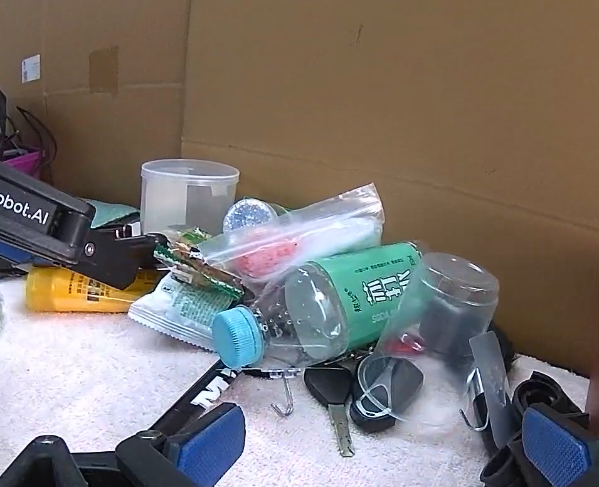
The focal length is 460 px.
**What is the distance between the camera and the pink-covered counter located at [79, 373]?
A. 13.7 cm B. 26.6 cm**
B

**Give the depth of the keys located at [336, 391] relative to the camera.
A. 69.6 cm B. 15.4 cm C. 42.1 cm D. 25.5 cm**
D

**Camera-wise, pixel [431, 17] or pixel [71, 165], which is closer?
A. pixel [431, 17] B. pixel [71, 165]**
A

**What depth does the camera see pixel [97, 45] at?
A. 80.3 cm B. 176.4 cm C. 119.0 cm D. 54.2 cm**
D

**Pixel [343, 24] is it farther from camera than pixel [457, 312]?
A. Yes B. No**
A

